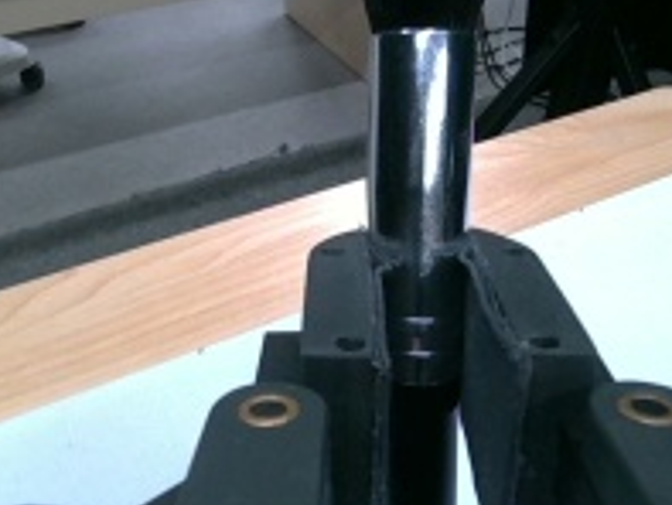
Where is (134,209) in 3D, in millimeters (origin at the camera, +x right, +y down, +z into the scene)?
(-374, -79, 1381)

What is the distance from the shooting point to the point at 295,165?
1.497 metres

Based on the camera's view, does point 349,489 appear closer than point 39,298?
Yes

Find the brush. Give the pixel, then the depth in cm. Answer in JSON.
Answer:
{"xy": [421, 134], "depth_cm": 8.2}

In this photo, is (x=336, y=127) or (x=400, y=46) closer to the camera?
(x=400, y=46)

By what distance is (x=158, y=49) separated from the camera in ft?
6.184

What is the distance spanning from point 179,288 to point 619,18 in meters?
1.222

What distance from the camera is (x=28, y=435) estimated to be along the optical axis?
263mm

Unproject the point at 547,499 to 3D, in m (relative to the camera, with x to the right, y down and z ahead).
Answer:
(0.022, 0.026, 0.078)

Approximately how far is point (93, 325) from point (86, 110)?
56.39 inches

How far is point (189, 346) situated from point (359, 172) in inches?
46.48

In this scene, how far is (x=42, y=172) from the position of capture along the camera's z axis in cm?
147.2

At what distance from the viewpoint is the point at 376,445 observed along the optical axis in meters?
0.078

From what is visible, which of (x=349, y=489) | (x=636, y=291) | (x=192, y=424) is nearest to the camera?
(x=349, y=489)

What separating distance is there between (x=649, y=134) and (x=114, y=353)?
0.343m

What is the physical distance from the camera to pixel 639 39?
4.556 feet

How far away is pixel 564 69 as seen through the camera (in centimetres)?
139.4

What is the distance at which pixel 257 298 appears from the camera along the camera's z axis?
345 millimetres
